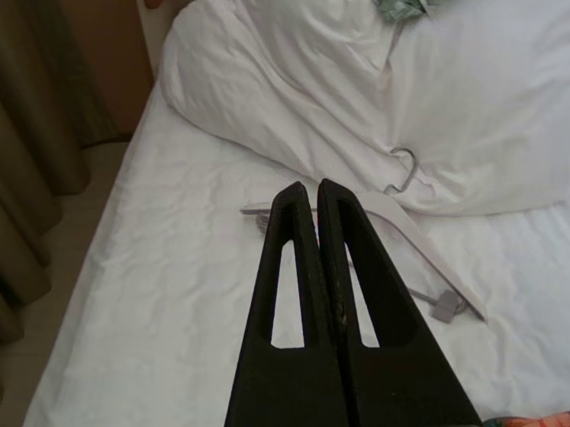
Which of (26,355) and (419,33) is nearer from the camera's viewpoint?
(419,33)

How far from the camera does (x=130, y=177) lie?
3.405 feet

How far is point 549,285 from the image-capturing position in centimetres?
79.5

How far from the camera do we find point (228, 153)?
1061 millimetres

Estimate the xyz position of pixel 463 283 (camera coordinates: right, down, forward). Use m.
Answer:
(0.285, 0.112, 0.799)

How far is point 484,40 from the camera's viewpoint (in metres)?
0.812

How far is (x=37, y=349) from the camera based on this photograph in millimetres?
1483

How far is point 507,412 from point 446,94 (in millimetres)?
495

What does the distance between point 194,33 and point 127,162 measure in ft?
1.032

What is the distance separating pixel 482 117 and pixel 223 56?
0.516 m

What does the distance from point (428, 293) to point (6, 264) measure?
120.8 cm

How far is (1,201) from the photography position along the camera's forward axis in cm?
142.0

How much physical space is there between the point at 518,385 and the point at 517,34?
0.547 m

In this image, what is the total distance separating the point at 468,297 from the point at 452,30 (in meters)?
0.429

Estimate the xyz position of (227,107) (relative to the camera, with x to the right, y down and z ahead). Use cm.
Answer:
(-12.0, -21.8, 102.1)

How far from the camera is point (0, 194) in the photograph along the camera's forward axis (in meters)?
1.409

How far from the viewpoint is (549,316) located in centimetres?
75.4

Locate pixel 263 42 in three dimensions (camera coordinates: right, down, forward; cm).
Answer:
(-4.2, -33.3, 96.6)

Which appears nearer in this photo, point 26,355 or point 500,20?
point 500,20

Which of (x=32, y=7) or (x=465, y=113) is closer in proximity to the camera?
(x=465, y=113)

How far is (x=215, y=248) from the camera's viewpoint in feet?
2.915
